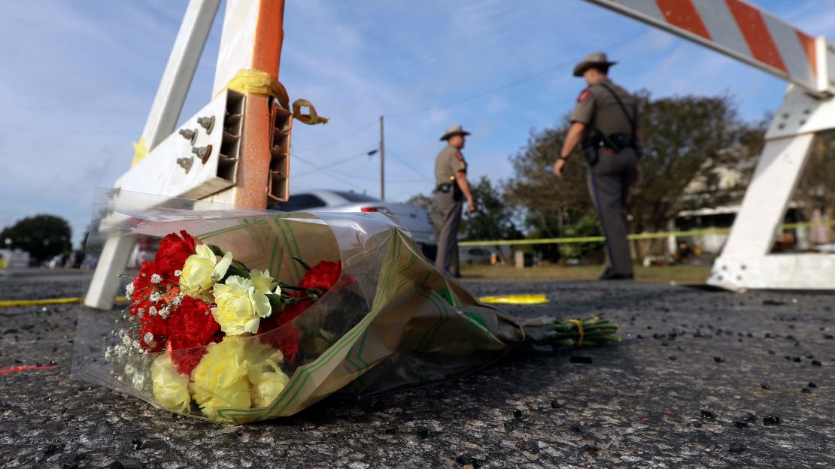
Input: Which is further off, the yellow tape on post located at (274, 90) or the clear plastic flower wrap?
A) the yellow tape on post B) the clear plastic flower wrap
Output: A) the yellow tape on post
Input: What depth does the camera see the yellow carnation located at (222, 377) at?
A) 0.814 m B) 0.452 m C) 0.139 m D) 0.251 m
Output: B) 0.452 m
